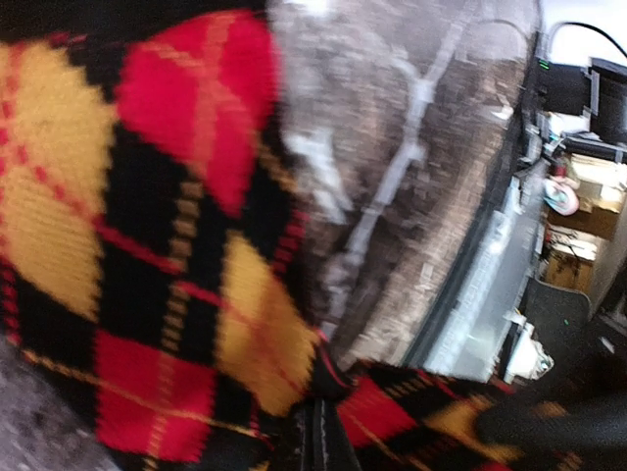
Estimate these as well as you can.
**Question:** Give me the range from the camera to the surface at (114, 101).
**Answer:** Approximately 47 millimeters.

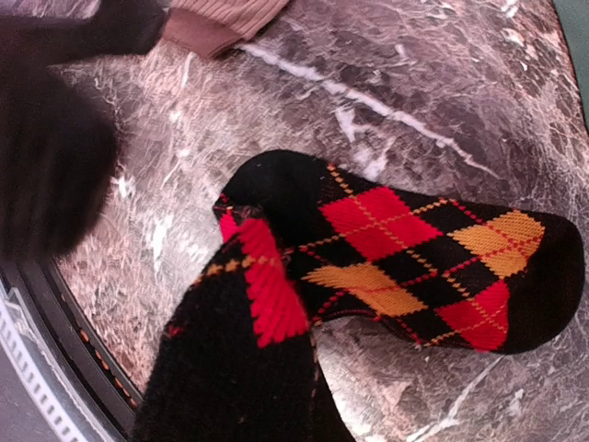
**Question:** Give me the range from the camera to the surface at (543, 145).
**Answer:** Approximately 135 millimeters.

